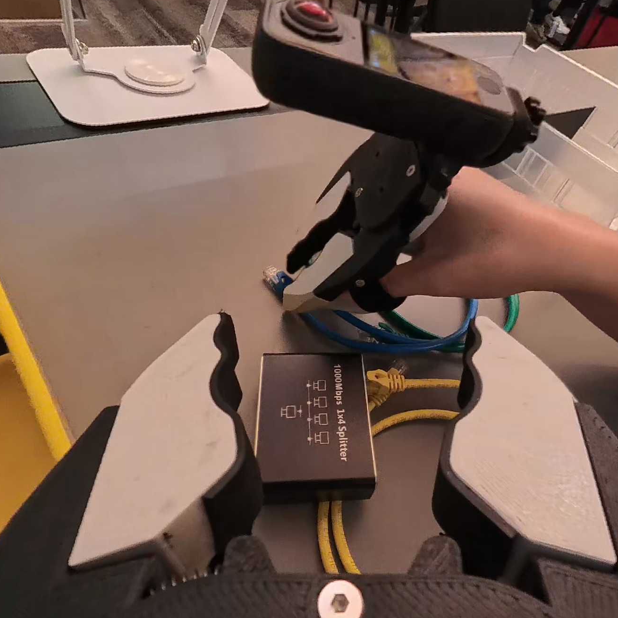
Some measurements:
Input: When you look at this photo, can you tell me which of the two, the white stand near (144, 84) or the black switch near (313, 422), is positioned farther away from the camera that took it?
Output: The white stand is further.
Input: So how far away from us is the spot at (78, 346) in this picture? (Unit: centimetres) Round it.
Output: 26 cm from the camera.
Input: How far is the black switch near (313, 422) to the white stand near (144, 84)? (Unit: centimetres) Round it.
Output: My estimate is 44 cm.
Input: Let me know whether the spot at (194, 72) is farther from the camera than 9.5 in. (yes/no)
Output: yes
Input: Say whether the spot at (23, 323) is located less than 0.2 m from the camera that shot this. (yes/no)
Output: no
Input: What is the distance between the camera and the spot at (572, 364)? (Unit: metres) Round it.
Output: Its depth is about 0.29 m.
